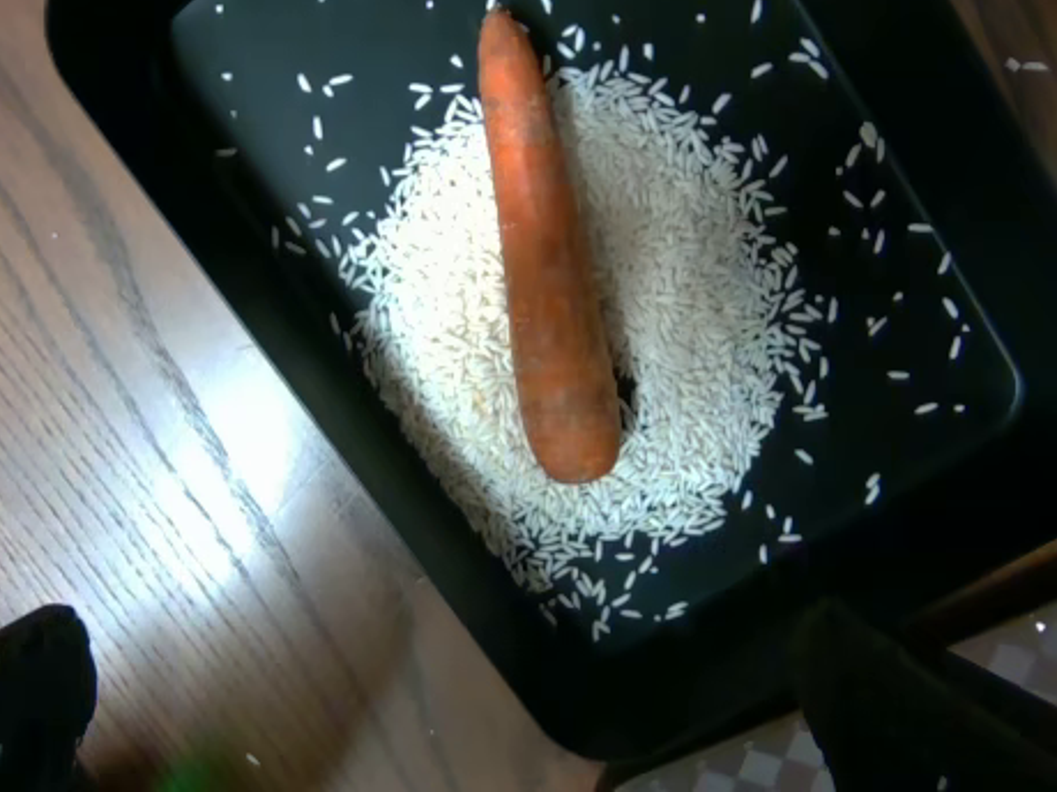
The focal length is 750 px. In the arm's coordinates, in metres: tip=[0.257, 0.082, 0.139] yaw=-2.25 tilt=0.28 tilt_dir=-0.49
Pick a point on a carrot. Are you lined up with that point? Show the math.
Carrot: pixel (560, 353)
Where the gripper would land: (459, 400)
Gap right in the picture: about 0.029 m
Gap up in the picture: about 0.020 m
Picture right, in the arm's axes = (cos(yaw), sin(yaw)) = (cos(-2.25), sin(-2.25)) = (-0.628, -0.778)
Picture up, in the arm's axes = (-sin(yaw), cos(yaw)) = (0.778, -0.628)
Move = gap right * picture right + gap up * picture up = 0.029 * (-0.628, -0.778) + 0.020 * (0.778, -0.628) = (-0.003, -0.035) m
Goal = tip + move = (0.257, 0.082) + (-0.003, -0.035) = (0.254, 0.047) m
Distance to move = sqrt((-0.003)^2 + (-0.035)^2) = 0.035 m
Lined up (within 0.02 m)? 0.035 >= 0.02, so no
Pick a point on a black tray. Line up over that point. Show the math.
Black tray: pixel (1032, 461)
Where the gripper would land: (459, 400)
Gap right in the picture: about 0.171 m
Gap up in the picture: about -0.013 m
Picture right, in the arm's axes = (cos(yaw), sin(yaw)) = (cos(-2.25), sin(-2.25)) = (-0.628, -0.778)
Picture up, in the arm's axes = (-sin(yaw), cos(yaw)) = (0.778, -0.628)
Move = gap right * picture right + gap up * picture up = 0.171 * (-0.628, -0.778) + (-0.013) * (0.778, -0.628) = (-0.118, -0.125) m
Goal = tip + move = (0.257, 0.082) + (-0.118, -0.125) = (0.139, -0.043) m
Distance to move = sqrt((-0.118)^2 + (-0.125)^2) = 0.172 m
Lined up before moving (within 0.02 m)? 0.172 >= 0.02, so no
